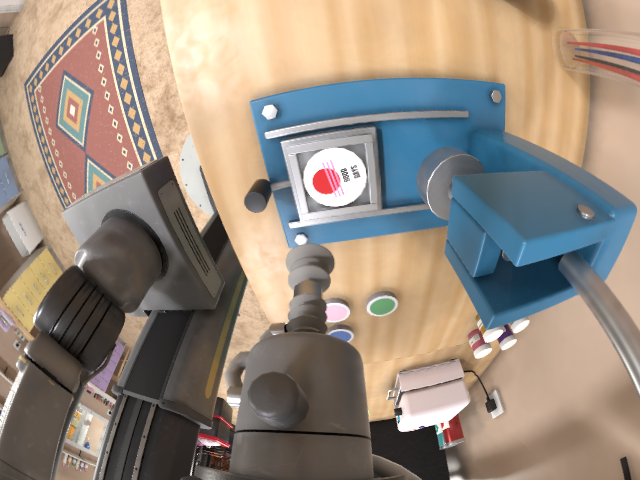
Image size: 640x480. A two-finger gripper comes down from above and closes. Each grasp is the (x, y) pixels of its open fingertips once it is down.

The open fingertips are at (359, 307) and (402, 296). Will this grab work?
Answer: Yes

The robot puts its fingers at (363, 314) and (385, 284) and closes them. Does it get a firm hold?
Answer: Yes

